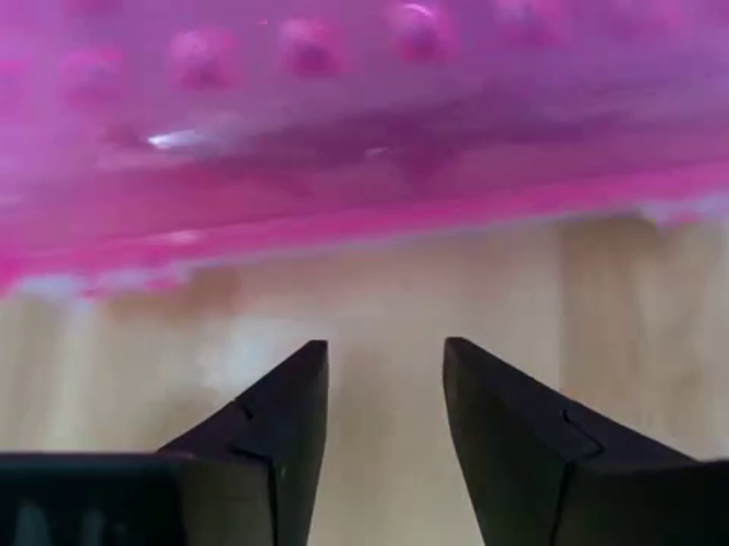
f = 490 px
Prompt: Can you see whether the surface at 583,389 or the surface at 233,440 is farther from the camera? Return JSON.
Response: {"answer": "surface at 583,389"}

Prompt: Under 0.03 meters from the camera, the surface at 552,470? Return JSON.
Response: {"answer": false}

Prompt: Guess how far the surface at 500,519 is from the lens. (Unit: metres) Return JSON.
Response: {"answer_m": 0.078}

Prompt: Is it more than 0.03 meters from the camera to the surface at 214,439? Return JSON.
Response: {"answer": true}

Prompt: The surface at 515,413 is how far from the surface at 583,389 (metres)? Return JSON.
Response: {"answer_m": 0.077}

